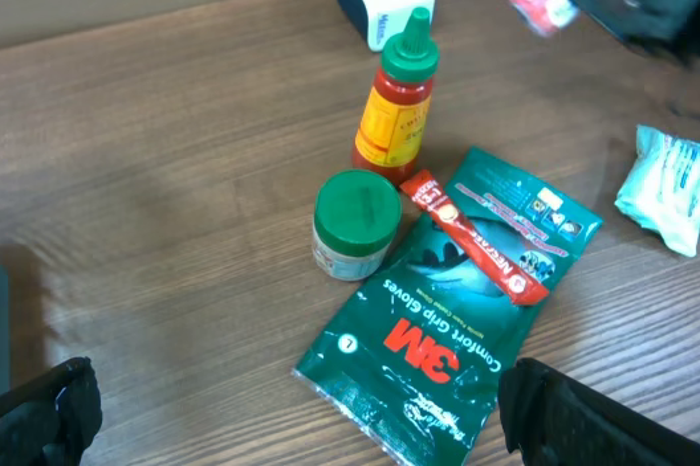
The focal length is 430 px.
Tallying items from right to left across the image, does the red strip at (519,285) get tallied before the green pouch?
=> yes
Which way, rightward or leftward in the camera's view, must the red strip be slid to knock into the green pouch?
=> leftward
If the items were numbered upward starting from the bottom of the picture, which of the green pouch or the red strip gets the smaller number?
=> the green pouch
